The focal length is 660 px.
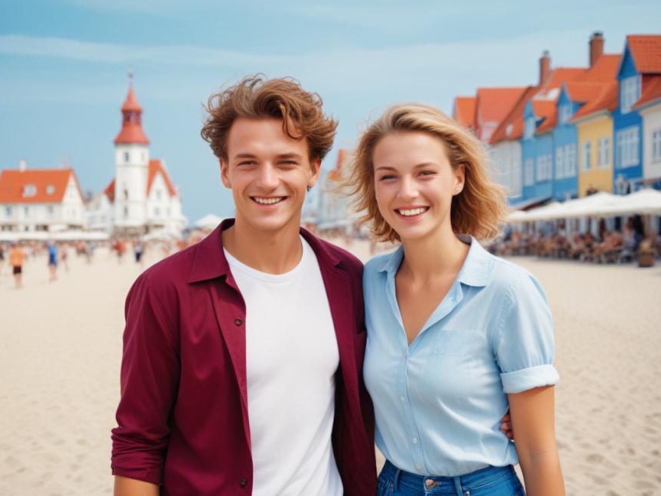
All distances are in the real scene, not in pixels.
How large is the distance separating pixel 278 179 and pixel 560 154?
41583 millimetres

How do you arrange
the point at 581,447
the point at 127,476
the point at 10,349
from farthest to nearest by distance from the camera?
the point at 10,349
the point at 581,447
the point at 127,476

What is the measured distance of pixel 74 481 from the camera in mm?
5680

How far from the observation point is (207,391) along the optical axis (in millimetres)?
2216

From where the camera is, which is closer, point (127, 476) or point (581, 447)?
point (127, 476)

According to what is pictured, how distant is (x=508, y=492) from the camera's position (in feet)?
7.52

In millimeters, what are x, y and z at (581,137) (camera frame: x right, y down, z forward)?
(14466, -6354, 38402)

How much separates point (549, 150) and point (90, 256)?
1348 inches

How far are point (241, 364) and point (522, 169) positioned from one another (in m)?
47.7

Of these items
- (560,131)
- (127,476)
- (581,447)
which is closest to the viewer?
(127,476)

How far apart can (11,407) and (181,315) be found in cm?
707

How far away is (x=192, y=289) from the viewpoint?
2.25 meters

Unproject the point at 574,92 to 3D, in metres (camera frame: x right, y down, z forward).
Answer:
(14.52, -9.24, 39.64)

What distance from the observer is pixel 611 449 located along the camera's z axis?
6.19 m

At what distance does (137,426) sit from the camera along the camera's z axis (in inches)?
86.0

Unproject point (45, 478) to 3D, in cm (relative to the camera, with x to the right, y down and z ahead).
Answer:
(-253, 204, 577)

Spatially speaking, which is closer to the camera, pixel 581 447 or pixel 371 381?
pixel 371 381

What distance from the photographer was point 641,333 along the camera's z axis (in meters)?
11.6

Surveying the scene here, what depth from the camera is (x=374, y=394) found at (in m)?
2.46

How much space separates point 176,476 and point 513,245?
36631 mm

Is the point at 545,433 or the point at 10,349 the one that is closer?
the point at 545,433

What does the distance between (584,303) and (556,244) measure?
682 inches

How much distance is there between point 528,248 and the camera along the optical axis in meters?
36.7
